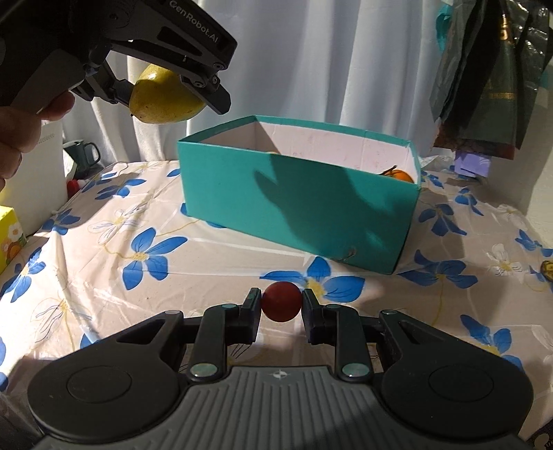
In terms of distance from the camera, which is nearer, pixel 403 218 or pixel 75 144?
pixel 403 218

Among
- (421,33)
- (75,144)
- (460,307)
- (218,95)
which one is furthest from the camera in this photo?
(75,144)

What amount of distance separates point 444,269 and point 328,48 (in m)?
0.48

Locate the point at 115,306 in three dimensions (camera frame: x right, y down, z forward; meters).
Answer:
(-0.166, 0.074, 0.214)

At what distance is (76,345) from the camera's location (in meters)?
0.17

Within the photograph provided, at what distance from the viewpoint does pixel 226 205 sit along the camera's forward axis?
312 millimetres

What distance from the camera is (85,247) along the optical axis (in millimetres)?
286

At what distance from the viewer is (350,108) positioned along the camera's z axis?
0.52m

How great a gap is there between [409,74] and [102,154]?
30.95 inches

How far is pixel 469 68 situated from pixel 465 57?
2.0 centimetres

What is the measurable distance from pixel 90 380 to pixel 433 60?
2.324ft

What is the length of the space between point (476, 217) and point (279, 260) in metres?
0.39

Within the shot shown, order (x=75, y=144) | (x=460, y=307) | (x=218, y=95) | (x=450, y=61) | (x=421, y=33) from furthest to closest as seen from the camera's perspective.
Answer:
(x=75, y=144)
(x=421, y=33)
(x=450, y=61)
(x=460, y=307)
(x=218, y=95)

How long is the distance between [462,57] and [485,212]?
0.30m

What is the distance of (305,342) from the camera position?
0.20m

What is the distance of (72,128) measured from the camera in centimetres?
47.9

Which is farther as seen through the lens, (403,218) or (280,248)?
(280,248)

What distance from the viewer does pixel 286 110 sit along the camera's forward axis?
0.53 meters

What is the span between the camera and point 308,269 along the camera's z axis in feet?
0.90

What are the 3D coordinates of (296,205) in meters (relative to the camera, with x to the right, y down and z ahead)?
(0.018, -0.029, 0.267)

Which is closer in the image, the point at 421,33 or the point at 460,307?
the point at 460,307

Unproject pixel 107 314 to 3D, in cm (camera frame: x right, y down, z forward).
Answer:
(-17.1, 8.1, 20.4)

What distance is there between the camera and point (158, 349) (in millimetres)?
61
